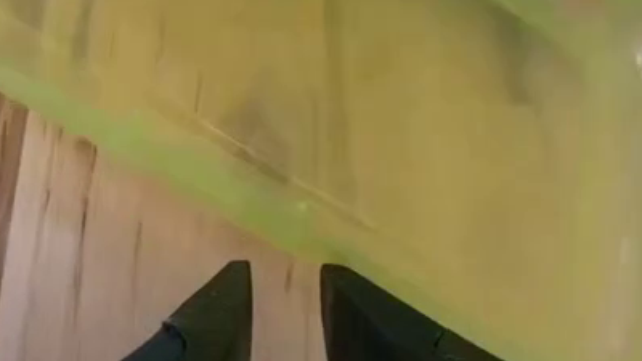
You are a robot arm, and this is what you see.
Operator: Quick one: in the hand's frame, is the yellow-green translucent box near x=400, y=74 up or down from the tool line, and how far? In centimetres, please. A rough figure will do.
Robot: up 4 centimetres
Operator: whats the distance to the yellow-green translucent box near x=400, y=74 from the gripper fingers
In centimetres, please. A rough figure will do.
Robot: 9 centimetres
